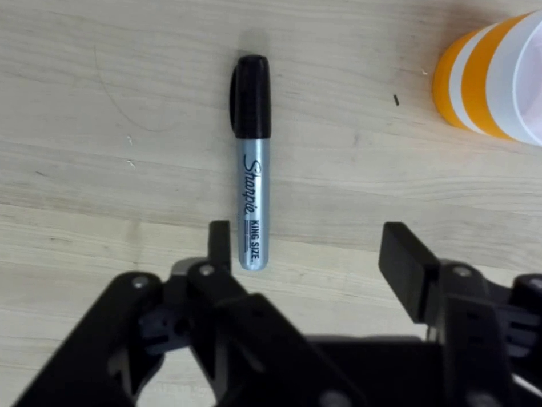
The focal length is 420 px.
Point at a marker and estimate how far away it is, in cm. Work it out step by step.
Pixel: (254, 162)
Edge pixels: (250, 54), (250, 270)
Span in pixels = 270 - 54 = 216 px
Physical span ~ 14.0 cm
Depth = focal length * physical span / span in pixels = 420 * 14.0 / 216 = 27.2 cm
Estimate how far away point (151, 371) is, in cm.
11.4
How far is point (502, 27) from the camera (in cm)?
21.6
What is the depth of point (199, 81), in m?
0.271
